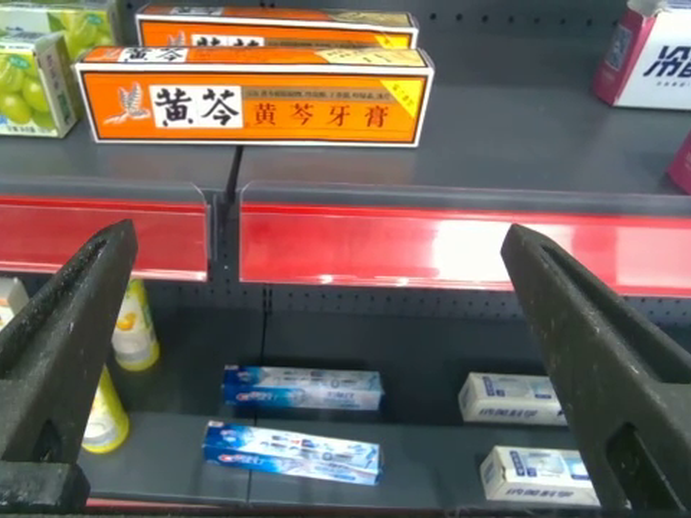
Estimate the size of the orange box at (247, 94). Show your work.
Real span ≈ 18.9 cm
Edges: (82, 93), (427, 97)
Span in the image = √((427 − 82)² + (97 − 93)²) = 345 px
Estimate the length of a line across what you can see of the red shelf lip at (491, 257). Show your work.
Real span ≈ 4.1 cm
Edges: (490, 288), (493, 210)
Span in the image = √((493 − 490)² + (288 − 210)²) = 78 px
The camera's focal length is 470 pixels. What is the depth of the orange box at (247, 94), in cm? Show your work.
Depth = focal length × real span / span in the image = 470 × 18.9 / 345 = 25.7 cm
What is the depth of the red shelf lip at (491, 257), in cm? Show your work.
Depth = focal length × real span / span in the image = 470 × 4.1 / 78 = 24.7 cm
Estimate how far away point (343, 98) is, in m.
0.257
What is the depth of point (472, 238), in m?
0.241
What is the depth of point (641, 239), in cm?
23.7
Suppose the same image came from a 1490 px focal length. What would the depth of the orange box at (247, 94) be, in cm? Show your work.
Depth = focal length × real span / span in the image = 1490 × 18.9 / 345 = 81.6 cm
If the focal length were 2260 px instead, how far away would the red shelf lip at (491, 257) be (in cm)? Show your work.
Depth = focal length × real span / span in the image = 2260 × 4.1 / 78 = 118.8 cm
